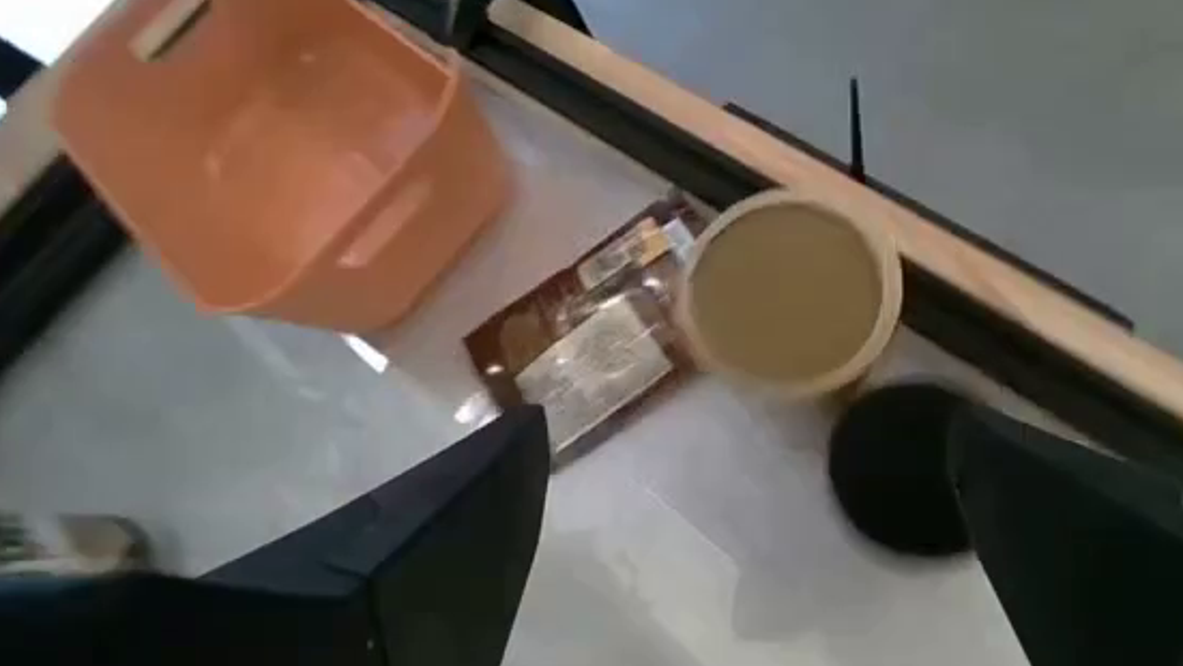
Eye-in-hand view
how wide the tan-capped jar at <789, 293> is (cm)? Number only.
5.9
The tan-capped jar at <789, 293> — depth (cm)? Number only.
18.8
